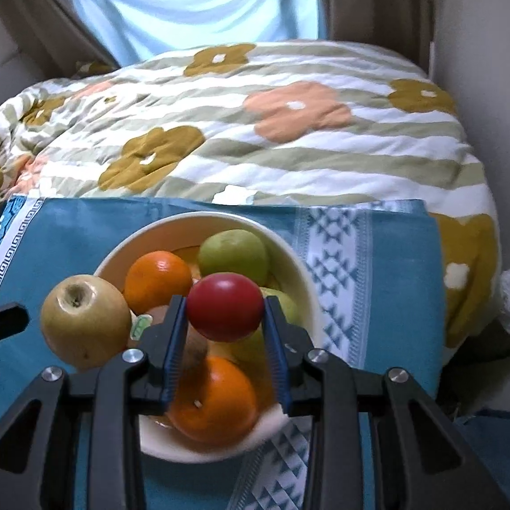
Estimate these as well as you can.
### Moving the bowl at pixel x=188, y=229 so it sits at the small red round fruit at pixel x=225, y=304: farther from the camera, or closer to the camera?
closer

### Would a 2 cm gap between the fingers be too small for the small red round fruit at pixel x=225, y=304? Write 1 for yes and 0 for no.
1

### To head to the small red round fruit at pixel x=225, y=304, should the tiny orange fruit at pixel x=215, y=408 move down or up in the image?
up

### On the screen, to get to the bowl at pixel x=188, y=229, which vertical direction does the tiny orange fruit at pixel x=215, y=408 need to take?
up

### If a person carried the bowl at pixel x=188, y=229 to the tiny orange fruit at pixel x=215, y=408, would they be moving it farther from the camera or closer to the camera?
closer

